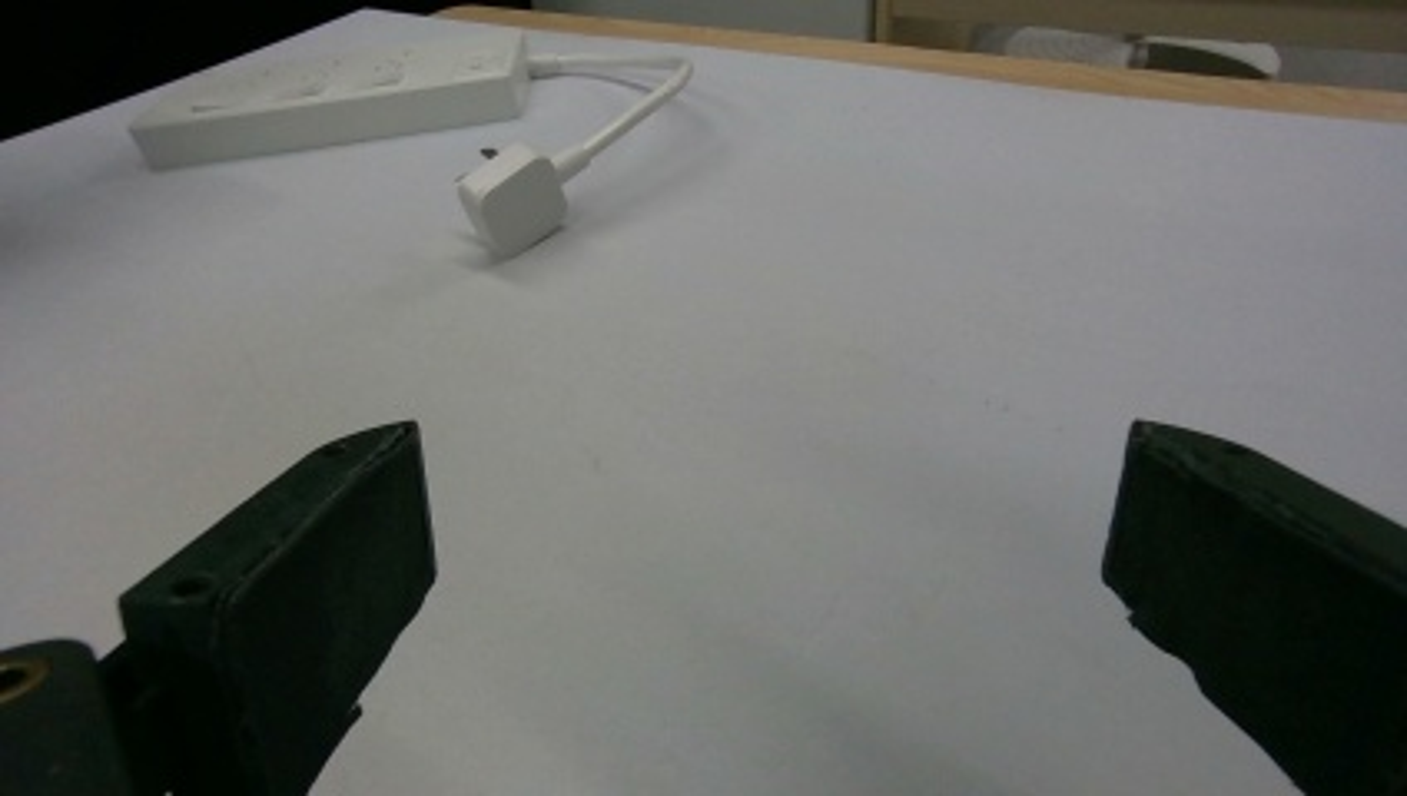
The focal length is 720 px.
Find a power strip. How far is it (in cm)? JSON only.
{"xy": [436, 84], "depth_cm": 38.8}
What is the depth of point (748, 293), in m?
0.26
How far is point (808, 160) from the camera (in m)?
0.33
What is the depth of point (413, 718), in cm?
15.5
